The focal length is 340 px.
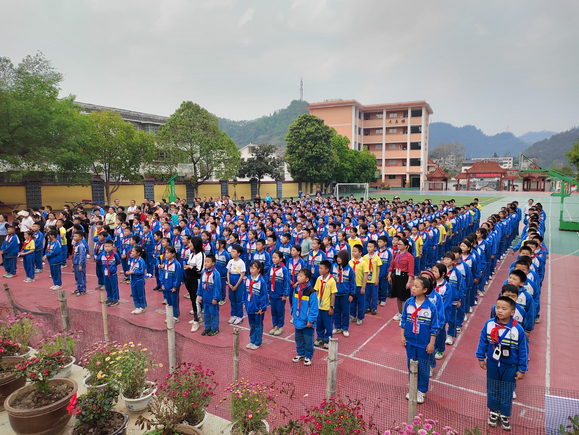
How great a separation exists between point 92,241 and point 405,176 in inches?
2023

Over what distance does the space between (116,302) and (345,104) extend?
5100 centimetres

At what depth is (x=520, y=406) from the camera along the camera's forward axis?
433 cm

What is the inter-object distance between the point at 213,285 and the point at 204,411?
2707mm

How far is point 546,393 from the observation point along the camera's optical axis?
436 centimetres

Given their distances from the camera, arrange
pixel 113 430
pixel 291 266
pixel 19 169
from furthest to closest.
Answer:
pixel 19 169 → pixel 291 266 → pixel 113 430

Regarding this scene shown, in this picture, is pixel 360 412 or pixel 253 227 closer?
pixel 360 412

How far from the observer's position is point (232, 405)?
3.50 meters

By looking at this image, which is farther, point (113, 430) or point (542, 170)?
point (542, 170)

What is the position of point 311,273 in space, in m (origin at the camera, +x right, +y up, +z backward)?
(0.37, -0.94, -5.80)

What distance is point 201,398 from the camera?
3652 mm

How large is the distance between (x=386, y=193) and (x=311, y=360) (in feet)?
144

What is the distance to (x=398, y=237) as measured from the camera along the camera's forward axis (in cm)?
720

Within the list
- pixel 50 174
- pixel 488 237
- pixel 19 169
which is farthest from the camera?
pixel 50 174

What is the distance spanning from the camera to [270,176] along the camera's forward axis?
3381cm

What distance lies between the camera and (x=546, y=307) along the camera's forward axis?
786 centimetres

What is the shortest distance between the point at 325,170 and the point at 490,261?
81.3 ft

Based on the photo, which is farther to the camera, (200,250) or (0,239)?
(0,239)

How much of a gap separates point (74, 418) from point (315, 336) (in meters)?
3.82

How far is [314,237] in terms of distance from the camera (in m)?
8.28

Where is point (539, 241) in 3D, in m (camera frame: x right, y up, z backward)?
(5.20, -0.49, -7.16)

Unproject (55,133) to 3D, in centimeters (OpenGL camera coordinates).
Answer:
(-1158, 414, -1705)

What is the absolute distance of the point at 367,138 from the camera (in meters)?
58.1
